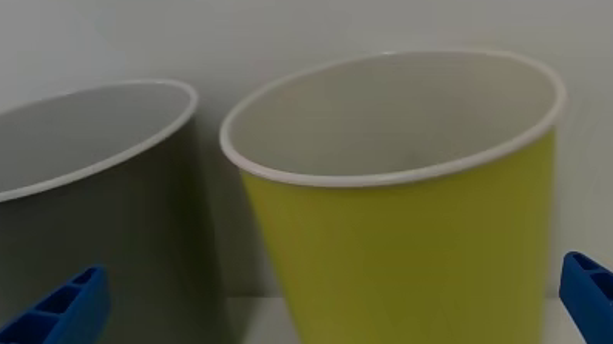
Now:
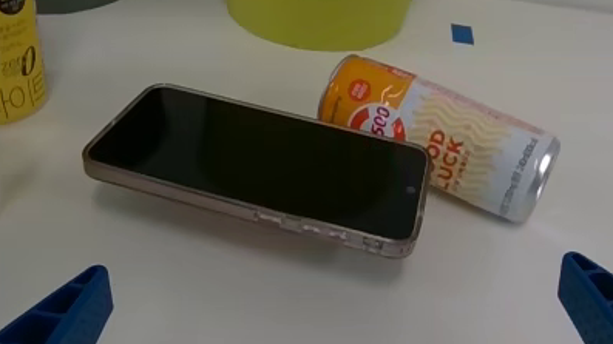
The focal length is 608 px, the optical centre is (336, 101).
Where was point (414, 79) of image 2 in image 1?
out of view
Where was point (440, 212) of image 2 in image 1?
out of view
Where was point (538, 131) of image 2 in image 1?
out of view
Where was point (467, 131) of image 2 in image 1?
out of view
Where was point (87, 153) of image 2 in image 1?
out of view
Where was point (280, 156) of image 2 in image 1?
out of view
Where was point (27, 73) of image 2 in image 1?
out of view
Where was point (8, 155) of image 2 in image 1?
out of view
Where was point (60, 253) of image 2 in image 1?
out of view
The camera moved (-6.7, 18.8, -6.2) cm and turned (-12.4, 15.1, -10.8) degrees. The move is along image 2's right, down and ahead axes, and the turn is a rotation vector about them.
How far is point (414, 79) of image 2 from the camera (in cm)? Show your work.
Match in image 1: out of view, so can't triangulate
Depth: about 35.3 cm
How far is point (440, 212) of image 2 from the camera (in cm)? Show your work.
Match in image 1: out of view, so can't triangulate
Depth: about 34.0 cm
